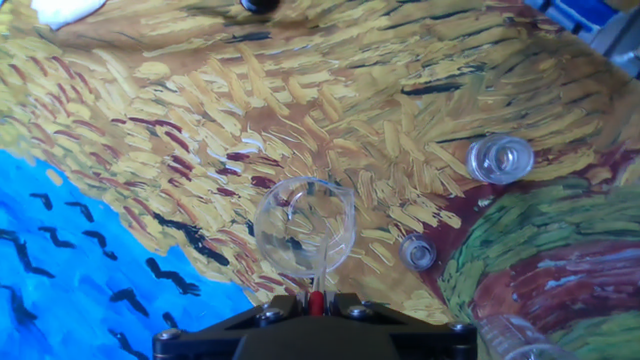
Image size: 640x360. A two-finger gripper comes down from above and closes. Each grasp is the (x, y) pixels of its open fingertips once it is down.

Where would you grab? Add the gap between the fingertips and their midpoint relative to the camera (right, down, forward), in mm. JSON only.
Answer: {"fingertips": [[495, 126], [499, 195]], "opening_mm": 64, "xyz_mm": [163, -14, 424]}

